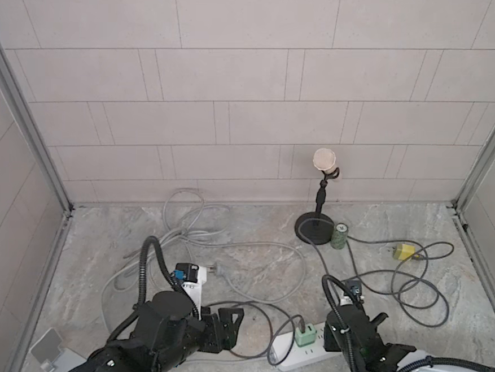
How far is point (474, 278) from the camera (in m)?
1.05
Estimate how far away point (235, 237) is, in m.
1.14
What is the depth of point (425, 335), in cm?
94.9
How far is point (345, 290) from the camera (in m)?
0.77
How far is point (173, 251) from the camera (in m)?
1.10
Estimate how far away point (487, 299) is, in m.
1.02
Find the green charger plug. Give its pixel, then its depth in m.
(309, 336), 0.873 m
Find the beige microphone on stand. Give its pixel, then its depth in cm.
(314, 227), 114.0 cm
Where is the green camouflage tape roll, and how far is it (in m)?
(339, 234), 1.070 m
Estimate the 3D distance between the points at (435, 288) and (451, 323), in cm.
9.8
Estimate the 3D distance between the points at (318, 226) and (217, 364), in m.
0.46
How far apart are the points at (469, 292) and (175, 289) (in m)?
0.77
